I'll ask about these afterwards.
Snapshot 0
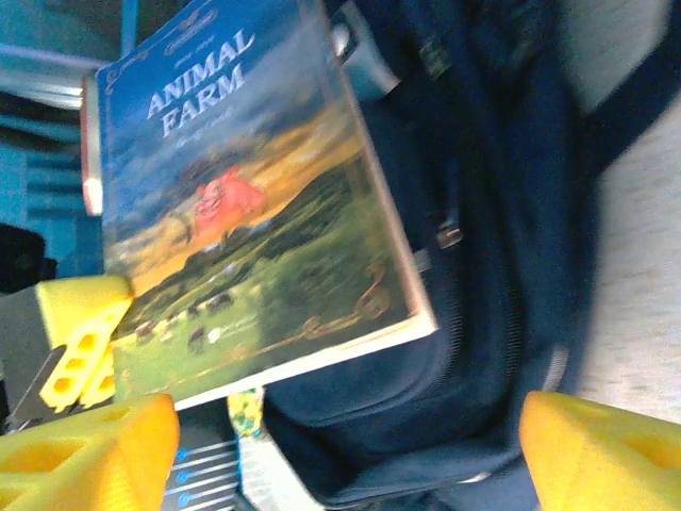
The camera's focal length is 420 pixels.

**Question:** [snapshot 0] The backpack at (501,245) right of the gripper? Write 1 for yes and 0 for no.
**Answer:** 1

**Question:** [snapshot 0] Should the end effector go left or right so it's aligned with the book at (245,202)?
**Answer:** left

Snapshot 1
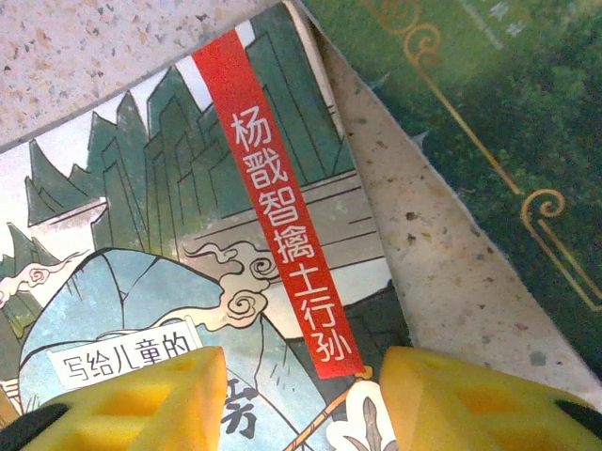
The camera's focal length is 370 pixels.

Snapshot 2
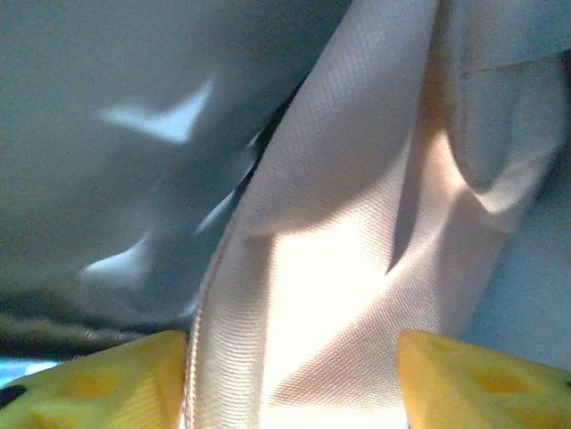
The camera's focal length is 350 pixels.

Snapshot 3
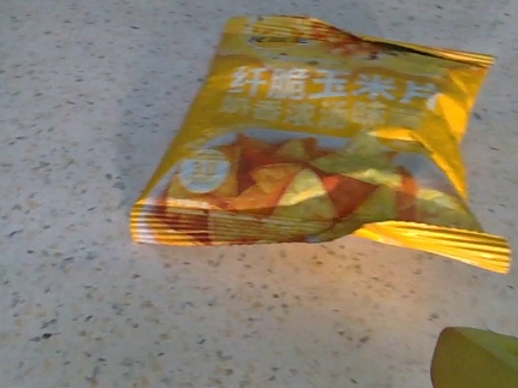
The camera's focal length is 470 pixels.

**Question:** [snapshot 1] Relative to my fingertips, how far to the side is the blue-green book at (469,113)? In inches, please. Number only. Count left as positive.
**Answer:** -1.0

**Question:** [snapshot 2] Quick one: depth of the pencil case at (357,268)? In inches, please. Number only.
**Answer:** 4.0

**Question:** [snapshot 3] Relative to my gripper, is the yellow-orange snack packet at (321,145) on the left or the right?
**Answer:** right

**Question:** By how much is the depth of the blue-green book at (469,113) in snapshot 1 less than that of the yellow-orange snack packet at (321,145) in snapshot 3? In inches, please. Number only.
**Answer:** 5.0

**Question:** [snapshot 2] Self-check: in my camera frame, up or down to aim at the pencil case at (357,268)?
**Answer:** up

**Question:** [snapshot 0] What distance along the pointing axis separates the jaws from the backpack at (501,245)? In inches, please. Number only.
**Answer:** 3.6

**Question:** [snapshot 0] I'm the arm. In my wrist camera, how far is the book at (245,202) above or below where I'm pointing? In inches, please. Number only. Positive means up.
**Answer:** 0.6

